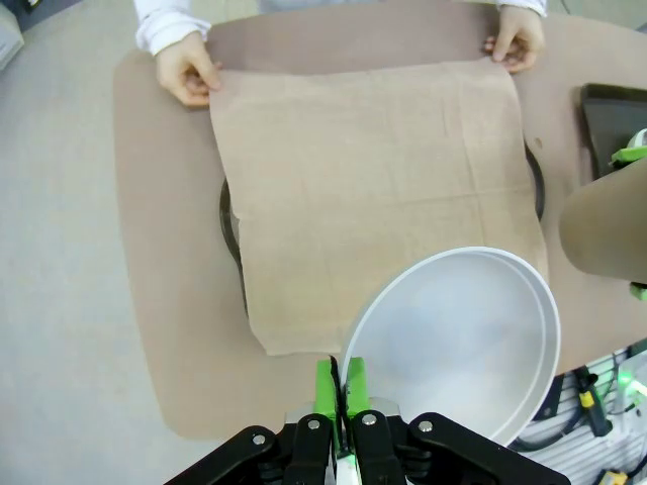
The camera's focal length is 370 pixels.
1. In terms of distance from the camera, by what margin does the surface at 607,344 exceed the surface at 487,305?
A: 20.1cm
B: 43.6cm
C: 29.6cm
C
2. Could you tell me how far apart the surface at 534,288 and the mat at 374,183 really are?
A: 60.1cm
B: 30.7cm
B
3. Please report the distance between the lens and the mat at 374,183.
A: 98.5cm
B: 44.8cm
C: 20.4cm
B
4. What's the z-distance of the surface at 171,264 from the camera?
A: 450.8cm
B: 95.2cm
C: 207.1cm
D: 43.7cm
D
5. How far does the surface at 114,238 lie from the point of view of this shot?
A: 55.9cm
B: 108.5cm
B
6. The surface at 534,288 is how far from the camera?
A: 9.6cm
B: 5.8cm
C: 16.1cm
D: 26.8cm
C
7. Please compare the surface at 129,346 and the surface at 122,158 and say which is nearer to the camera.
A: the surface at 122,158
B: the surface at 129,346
A
